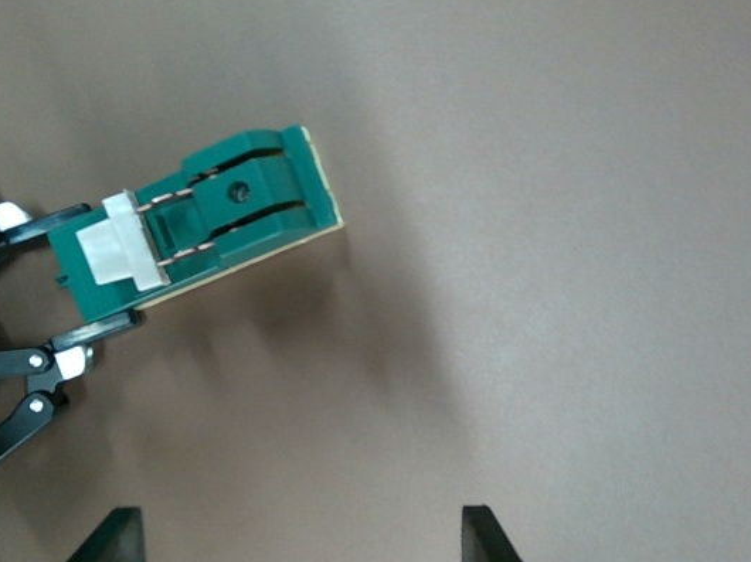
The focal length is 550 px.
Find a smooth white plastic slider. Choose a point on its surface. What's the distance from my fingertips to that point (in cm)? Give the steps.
Where the fingertips would meet: pixel (300, 525), depth ≈ 16.4 cm
Smooth white plastic slider: pixel (116, 245), depth ≈ 21.3 cm
Ahead = object depth - fingertip depth = 21.3 - 16.4 = 4.9 cm
Right of the fingertips ≈ -7.5 cm
Down from the fingertips ≈ -9.1 cm
Straight-line distance = √(ahead² + right² + down²) = √(4.9² + (-7.5)² + (-9.1)²) = 12.8 cm
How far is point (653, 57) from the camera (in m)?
0.228
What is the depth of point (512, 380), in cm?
25.1
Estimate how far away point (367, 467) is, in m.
0.263
